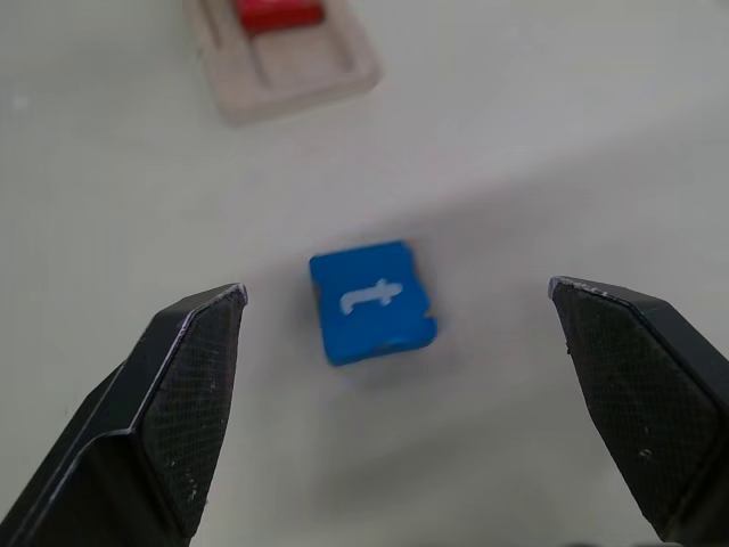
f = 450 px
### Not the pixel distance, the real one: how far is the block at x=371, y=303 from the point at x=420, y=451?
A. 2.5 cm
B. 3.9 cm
B

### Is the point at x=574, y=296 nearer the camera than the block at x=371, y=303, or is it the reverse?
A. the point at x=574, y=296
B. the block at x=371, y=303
A

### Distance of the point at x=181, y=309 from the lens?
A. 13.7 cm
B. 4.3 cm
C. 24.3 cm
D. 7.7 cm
D

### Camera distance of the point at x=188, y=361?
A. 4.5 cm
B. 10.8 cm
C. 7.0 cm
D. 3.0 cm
C

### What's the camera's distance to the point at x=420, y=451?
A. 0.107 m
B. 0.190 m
A

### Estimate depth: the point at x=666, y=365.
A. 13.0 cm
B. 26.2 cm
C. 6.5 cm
C

